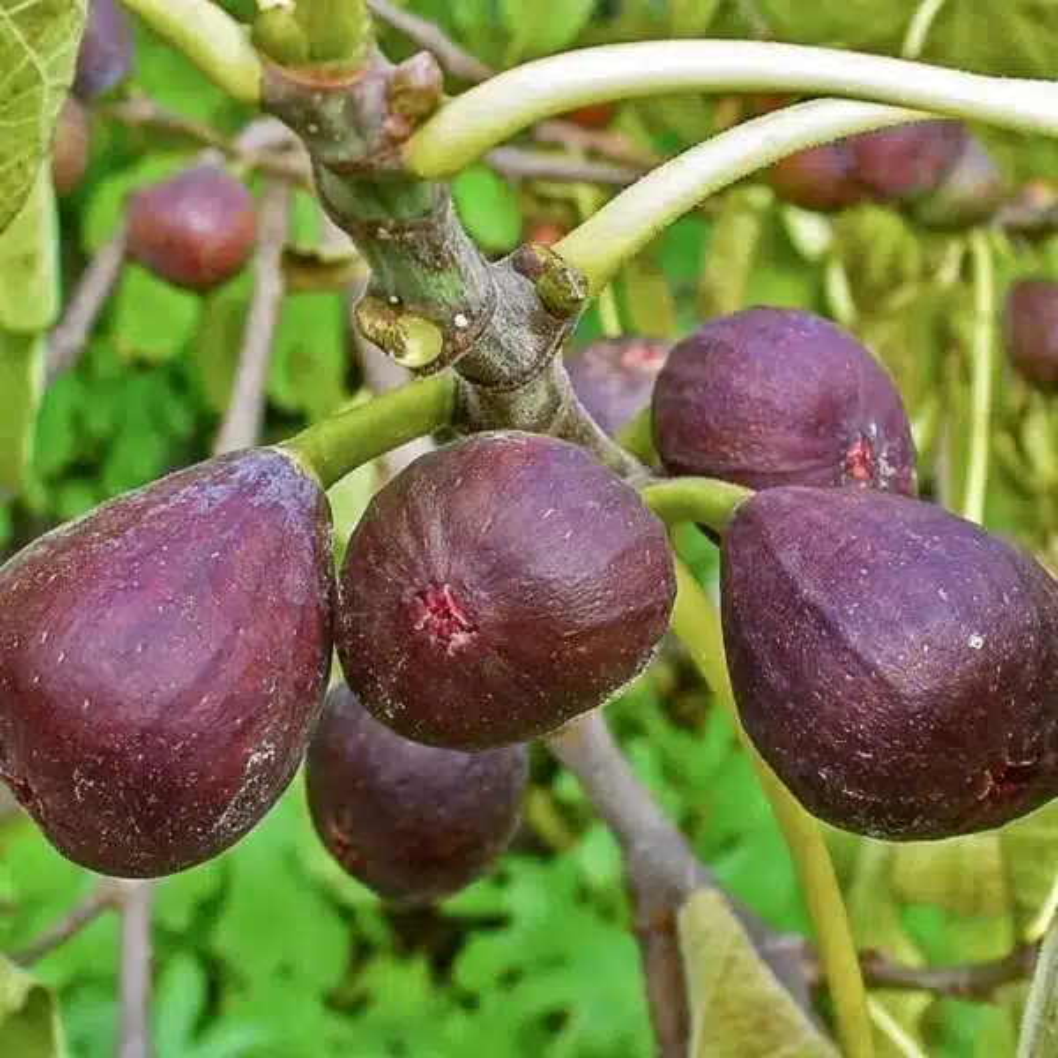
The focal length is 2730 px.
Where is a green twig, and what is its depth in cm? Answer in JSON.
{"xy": [981, 374], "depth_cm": 68.8}
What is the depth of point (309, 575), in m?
0.367
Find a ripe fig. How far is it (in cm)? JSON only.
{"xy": [501, 593], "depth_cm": 36.2}
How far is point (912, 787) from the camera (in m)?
0.369
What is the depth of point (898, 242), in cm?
74.9
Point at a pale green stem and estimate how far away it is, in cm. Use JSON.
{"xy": [792, 827], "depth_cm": 41.7}
